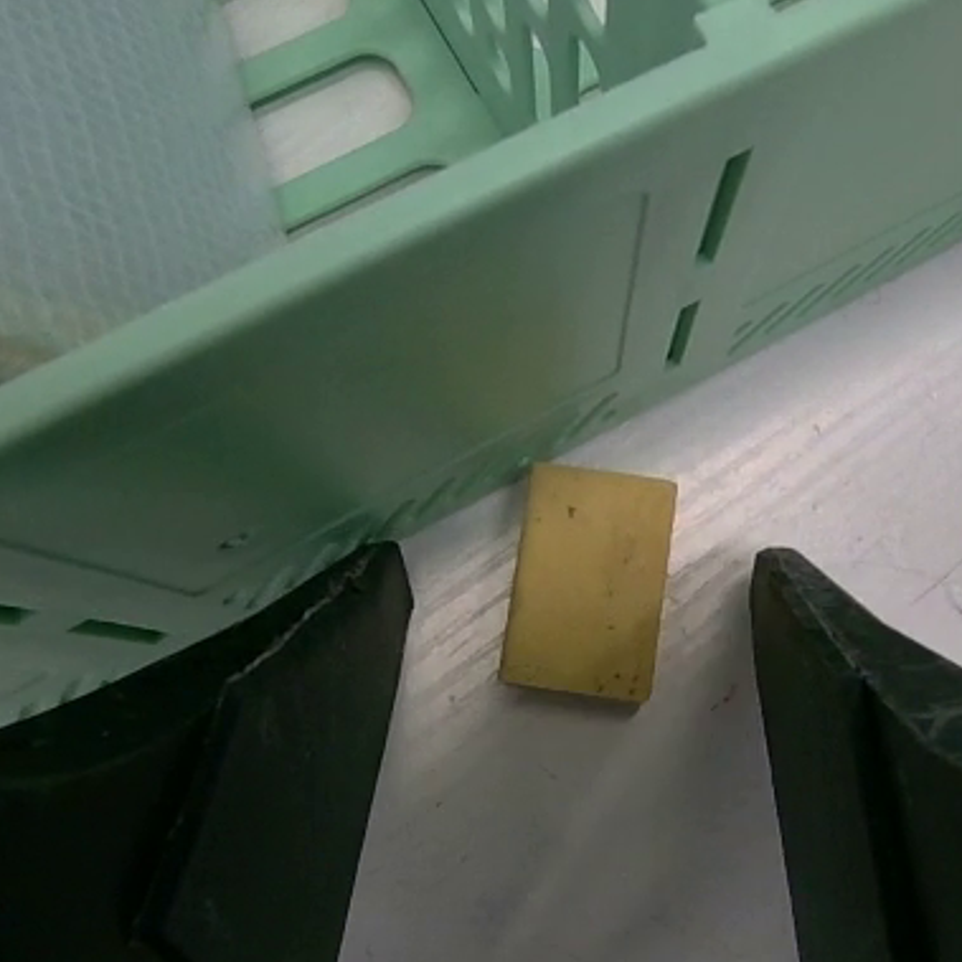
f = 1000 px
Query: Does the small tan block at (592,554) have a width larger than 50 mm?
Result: no
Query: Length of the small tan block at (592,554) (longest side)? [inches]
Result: It comes to about 1.2 in.
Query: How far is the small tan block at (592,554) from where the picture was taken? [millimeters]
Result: Somewhere near 142 mm.
